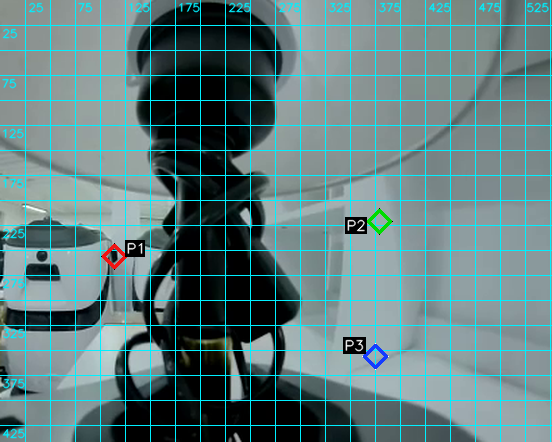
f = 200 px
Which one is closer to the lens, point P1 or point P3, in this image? point P3
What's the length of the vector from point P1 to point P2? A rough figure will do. 1513 mm
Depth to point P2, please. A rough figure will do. 318 mm
